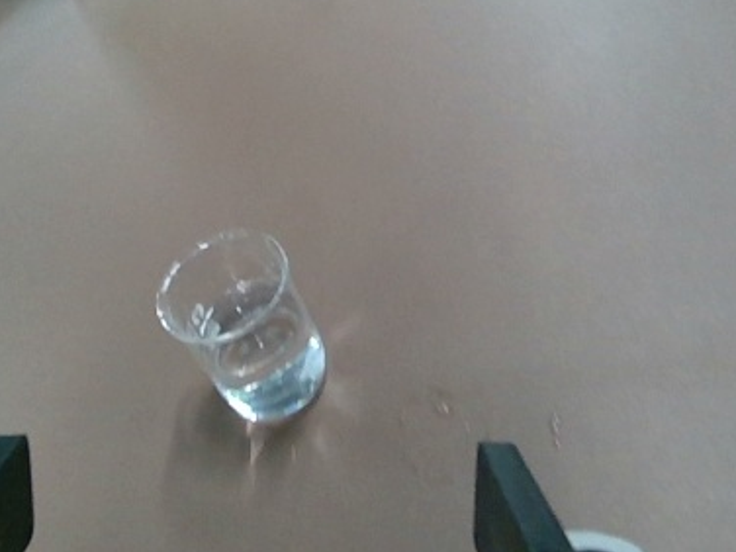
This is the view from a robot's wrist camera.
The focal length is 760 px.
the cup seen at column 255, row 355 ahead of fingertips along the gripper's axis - 0.099 meters.
